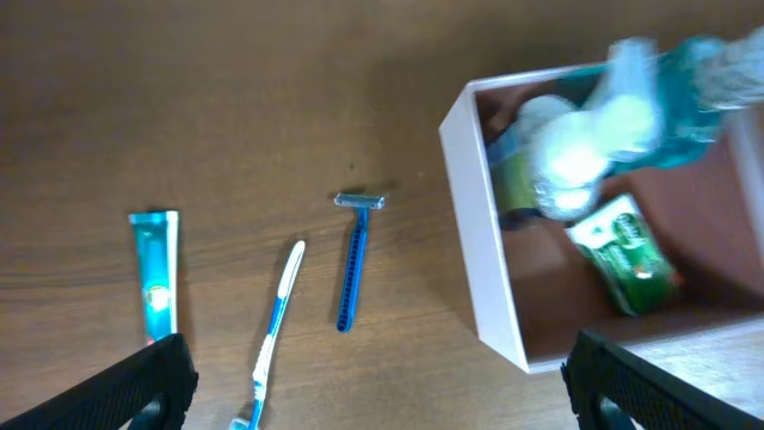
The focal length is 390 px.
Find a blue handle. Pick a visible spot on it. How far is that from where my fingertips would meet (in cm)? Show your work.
Where the fingertips would meet: at (379, 353), depth ≈ 9.5 cm
Blue handle: at (353, 269), depth ≈ 32.5 cm
Forward = object depth − fingertip depth = 32.5 − 9.5 = 23.0 cm
Right of the fingertips ≈ -2.4 cm
Down from the fingertips ≈ 1.1 cm
Total distance = √(forward² + right² + down²) = √(23.0² + (-2.4)² + 1.1²) = 23.2 cm
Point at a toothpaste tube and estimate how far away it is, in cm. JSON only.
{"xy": [155, 225], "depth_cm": 31.6}
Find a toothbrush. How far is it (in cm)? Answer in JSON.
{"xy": [284, 287], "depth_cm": 31.6}
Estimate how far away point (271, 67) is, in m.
0.345
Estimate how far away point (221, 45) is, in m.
0.345
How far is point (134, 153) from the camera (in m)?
0.330
